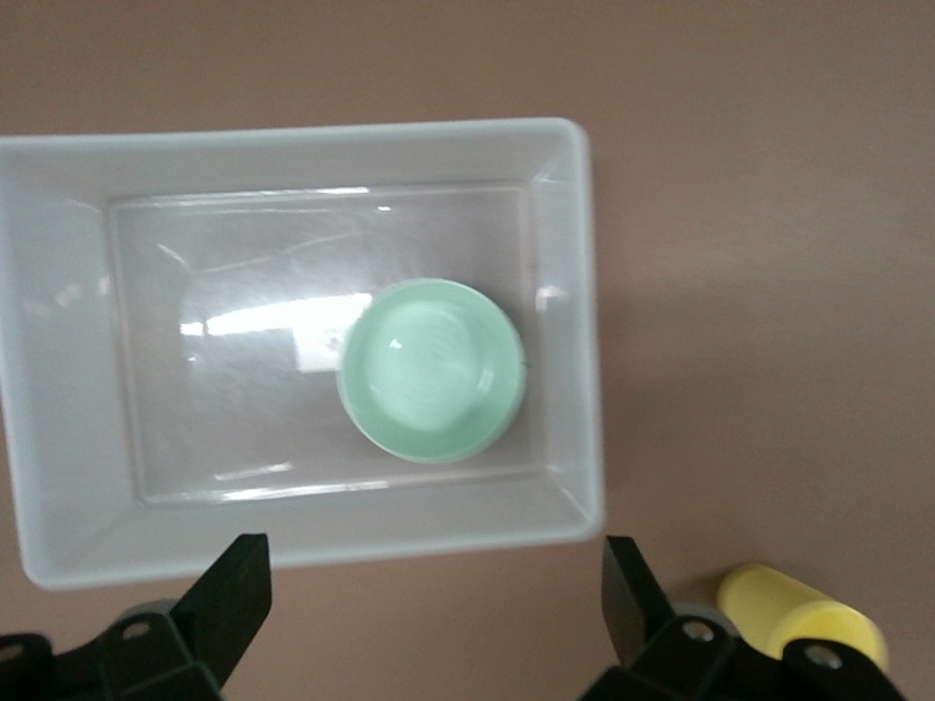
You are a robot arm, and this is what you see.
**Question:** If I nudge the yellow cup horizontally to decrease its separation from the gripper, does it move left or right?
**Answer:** Left.

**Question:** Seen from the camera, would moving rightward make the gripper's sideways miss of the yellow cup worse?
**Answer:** No.

